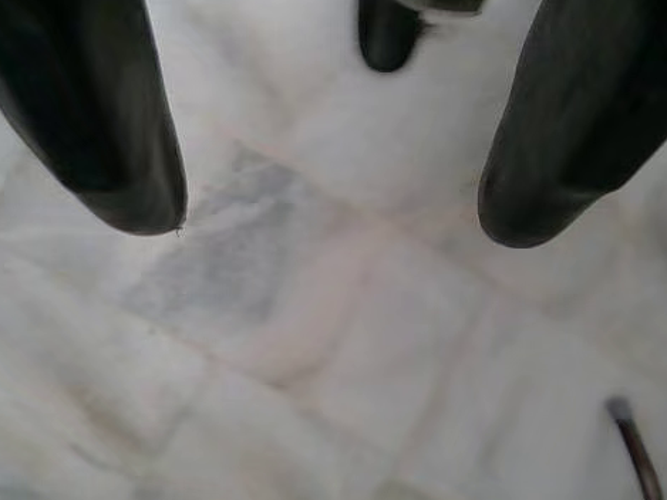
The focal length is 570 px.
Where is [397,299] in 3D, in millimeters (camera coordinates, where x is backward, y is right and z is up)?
(-688, 77, -60)

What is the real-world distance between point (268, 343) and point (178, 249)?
156 mm

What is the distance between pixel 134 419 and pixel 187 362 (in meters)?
0.104

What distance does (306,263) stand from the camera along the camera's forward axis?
0.676 metres

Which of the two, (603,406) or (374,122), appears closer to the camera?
(374,122)

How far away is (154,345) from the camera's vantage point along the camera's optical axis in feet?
2.235

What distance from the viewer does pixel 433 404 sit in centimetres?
71.7

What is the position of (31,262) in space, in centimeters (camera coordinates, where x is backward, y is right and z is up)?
(-65.7, -35.6, -1.4)

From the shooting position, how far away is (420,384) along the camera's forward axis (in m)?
0.709

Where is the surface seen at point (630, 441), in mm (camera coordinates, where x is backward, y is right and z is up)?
(-739, 395, -254)

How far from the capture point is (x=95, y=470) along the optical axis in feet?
2.339

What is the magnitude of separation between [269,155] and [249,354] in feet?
0.792

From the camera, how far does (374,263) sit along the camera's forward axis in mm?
680

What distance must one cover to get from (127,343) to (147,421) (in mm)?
106

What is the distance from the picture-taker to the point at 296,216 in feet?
2.184

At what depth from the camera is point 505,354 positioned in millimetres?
714

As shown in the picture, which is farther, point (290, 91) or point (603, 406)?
point (603, 406)

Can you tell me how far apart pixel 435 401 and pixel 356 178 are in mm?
301

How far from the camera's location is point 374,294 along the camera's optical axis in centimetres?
68.6

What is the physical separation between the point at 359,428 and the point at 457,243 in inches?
10.44
